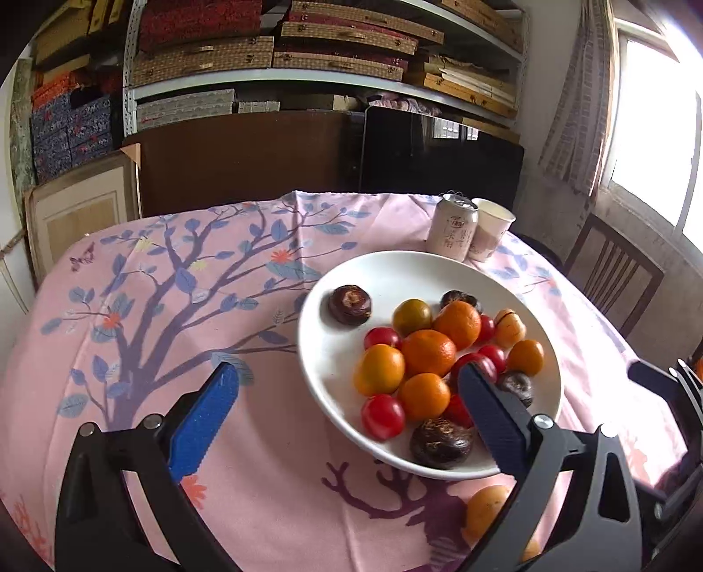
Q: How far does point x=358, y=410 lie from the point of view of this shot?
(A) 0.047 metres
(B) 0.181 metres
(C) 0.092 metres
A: (B)
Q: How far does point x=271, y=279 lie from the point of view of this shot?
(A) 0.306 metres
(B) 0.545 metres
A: (A)
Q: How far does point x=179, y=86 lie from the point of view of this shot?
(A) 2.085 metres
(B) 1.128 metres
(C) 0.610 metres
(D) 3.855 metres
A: (C)
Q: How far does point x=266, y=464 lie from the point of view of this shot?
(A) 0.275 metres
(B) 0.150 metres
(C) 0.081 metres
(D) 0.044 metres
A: (B)
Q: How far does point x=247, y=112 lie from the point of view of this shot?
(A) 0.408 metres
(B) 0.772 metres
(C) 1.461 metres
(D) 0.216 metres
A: (B)
